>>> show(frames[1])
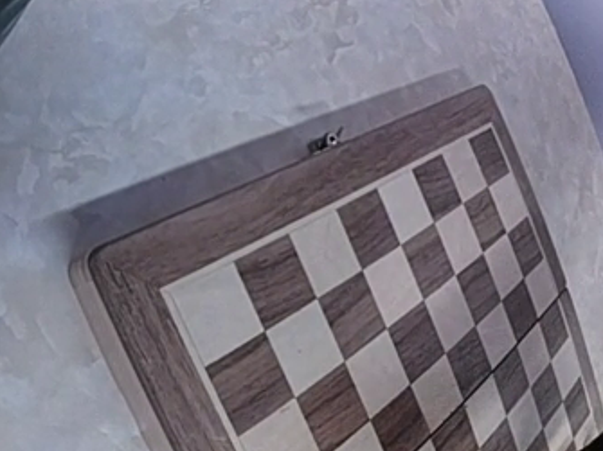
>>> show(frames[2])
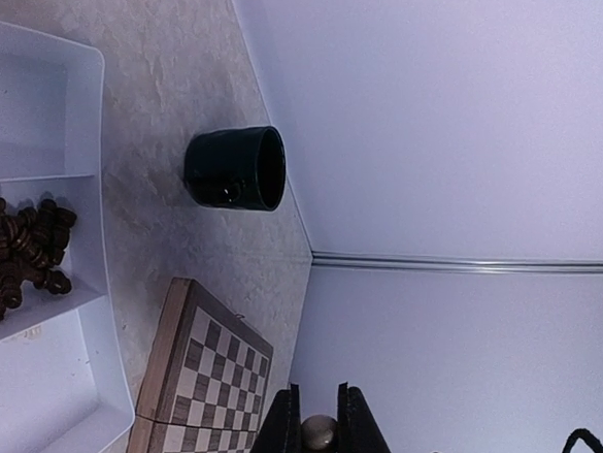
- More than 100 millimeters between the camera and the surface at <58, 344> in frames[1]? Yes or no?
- Yes
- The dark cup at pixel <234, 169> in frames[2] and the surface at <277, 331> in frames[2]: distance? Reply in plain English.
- About 422 millimeters, straight-line.
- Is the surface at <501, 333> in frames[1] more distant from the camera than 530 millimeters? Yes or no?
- No
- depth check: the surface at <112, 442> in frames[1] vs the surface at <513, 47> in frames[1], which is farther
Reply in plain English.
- the surface at <513, 47> in frames[1]
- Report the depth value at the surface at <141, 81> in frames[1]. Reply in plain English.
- Somewhere near 263 millimeters.
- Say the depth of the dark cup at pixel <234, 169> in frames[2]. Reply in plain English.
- That's 339 millimeters.
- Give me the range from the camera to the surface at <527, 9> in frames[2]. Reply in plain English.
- About 367 millimeters from the camera.
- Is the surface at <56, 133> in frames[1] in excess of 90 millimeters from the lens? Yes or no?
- Yes
